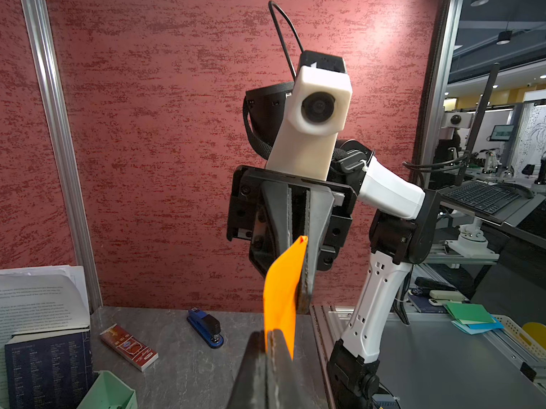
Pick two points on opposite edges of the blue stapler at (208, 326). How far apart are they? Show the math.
Actual size ≈ 14.1 cm
Edge pixels: (192, 308), (222, 343)
Size in the image = sqrt((222 - 192)^2 + (343 - 308)^2) = 46 px
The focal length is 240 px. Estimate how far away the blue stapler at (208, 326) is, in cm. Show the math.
Depth = focal length * actual size / size in the image = 240 * 14.1 / 46 = 73.6 cm
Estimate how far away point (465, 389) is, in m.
0.574
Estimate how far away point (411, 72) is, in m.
0.648
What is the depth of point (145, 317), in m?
0.780
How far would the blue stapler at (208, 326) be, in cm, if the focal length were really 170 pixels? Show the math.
Depth = focal length * actual size / size in the image = 170 * 14.1 / 46 = 52.1 cm
